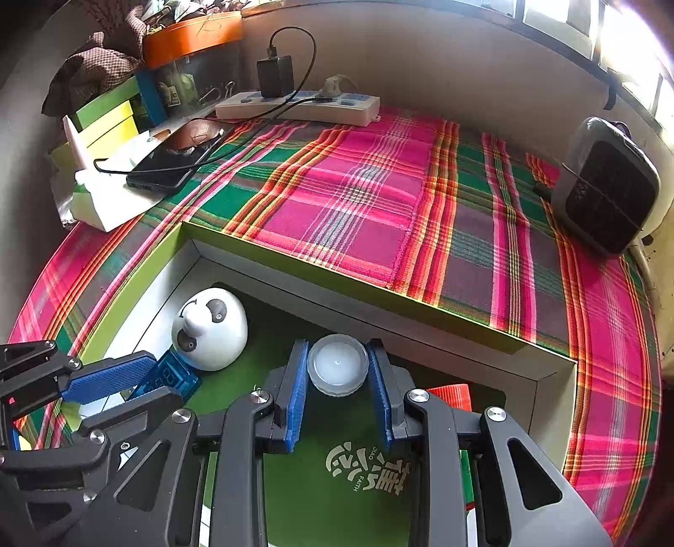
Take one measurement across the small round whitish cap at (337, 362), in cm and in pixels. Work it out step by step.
Actual span ≈ 2.9 cm
Endpoints: (335, 333), (341, 397)
Apparent span = √((341 - 335)² + (397 - 333)²) = 64 px
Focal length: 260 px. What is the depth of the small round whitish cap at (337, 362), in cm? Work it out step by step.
Distance = focal length × actual span / apparent span = 260 × 2.9 / 64 = 11.8 cm
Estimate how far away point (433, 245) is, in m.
0.172
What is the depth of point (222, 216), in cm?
18.9
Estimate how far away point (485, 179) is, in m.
0.227
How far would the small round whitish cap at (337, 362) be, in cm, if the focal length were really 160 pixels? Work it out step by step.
Distance = focal length × actual span / apparent span = 160 × 2.9 / 64 = 7.2 cm
